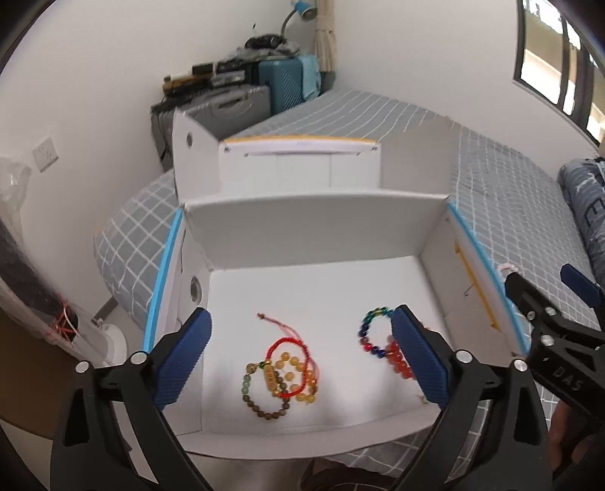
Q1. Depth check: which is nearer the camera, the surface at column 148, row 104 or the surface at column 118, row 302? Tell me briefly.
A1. The surface at column 118, row 302, I think.

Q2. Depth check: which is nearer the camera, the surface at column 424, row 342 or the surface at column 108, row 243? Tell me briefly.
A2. The surface at column 424, row 342, I think.

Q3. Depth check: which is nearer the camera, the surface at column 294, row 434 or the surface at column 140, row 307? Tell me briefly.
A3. The surface at column 294, row 434, I think.

